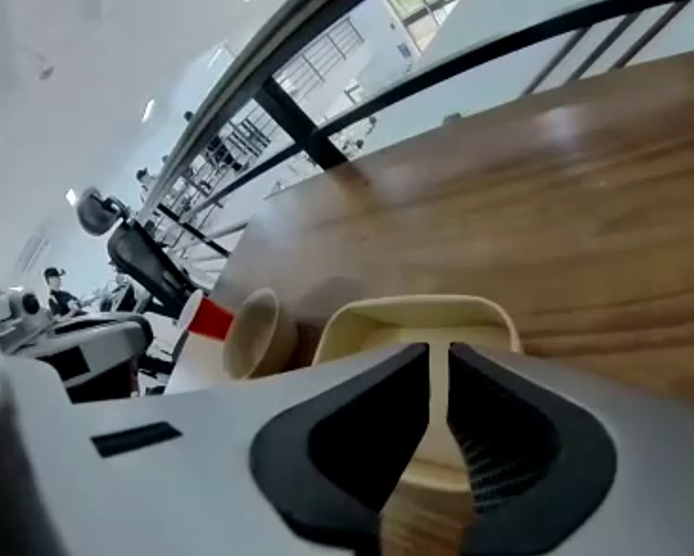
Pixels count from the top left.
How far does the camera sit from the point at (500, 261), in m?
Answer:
0.213 m
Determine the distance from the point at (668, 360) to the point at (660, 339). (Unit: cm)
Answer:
1.4 cm
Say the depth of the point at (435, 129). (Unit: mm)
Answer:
375 mm
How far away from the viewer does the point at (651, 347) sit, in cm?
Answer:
10.9 cm
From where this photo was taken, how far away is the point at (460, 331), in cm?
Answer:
21.3 cm
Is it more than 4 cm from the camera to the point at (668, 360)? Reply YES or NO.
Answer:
YES
